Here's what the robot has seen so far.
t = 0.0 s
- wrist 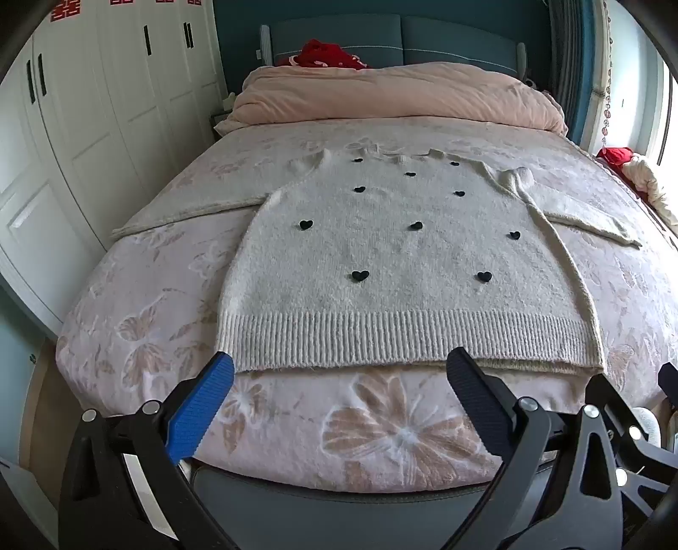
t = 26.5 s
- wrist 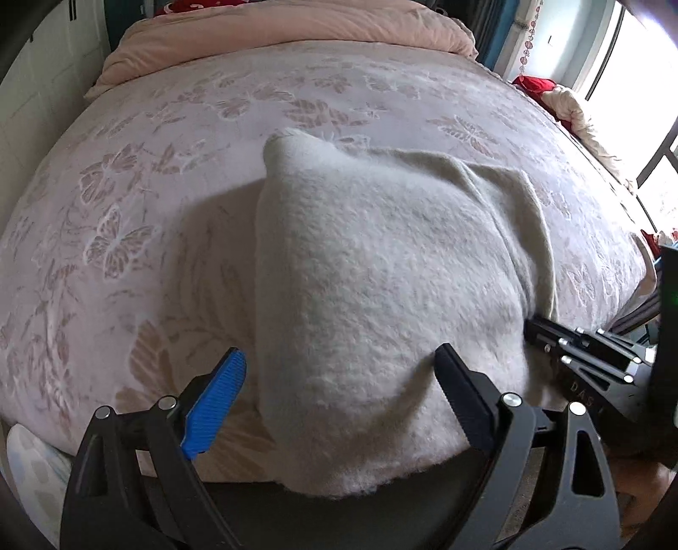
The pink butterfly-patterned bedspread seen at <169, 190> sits 235mm from the camera.
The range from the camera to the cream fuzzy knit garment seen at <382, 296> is 121mm.
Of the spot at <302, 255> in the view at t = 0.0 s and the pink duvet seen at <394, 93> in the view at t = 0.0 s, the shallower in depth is the spot at <302, 255> in the view at t = 0.0 s.
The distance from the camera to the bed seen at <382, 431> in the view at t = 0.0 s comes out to 195mm.
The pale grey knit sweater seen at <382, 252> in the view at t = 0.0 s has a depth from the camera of 333mm.
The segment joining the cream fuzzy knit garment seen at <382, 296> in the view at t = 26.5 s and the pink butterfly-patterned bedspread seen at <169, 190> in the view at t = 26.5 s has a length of 259mm.
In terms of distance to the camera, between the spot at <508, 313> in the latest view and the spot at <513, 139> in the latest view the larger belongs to the spot at <513, 139> in the latest view.
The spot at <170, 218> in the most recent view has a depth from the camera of 219mm.
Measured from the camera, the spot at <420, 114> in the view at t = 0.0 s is 881mm away.
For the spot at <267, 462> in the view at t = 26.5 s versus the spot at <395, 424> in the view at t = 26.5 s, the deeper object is the spot at <267, 462> in the view at t = 26.5 s.
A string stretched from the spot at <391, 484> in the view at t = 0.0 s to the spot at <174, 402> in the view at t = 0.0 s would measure 201mm.
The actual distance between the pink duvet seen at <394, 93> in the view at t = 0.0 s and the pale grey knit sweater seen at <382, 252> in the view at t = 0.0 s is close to 861mm.
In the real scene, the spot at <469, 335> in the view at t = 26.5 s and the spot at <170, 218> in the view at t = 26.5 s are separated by 272mm, point to point.
